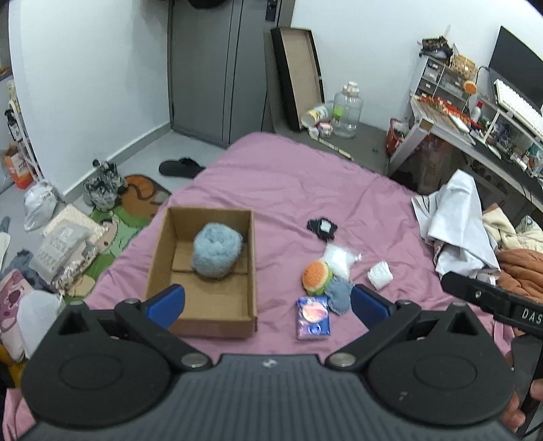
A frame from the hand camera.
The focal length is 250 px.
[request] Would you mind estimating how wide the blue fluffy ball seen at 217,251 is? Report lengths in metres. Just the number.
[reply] 0.08
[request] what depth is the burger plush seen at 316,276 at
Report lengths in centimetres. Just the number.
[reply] 43
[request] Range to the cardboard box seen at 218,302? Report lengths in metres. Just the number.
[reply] 0.41
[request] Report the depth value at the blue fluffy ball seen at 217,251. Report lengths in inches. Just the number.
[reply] 16
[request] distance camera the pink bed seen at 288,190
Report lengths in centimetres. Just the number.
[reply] 62
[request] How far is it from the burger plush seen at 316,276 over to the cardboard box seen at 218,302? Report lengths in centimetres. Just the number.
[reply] 18
